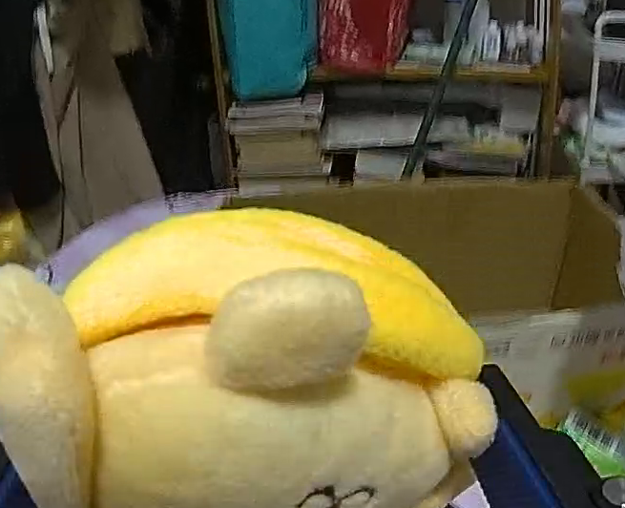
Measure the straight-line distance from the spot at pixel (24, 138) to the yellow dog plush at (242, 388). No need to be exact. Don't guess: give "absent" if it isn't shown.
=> about 1081 millimetres
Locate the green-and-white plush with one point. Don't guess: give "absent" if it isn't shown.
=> absent
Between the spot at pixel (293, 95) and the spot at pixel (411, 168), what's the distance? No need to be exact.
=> about 282 millimetres
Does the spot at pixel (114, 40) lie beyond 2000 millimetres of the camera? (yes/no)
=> no
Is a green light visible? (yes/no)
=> no
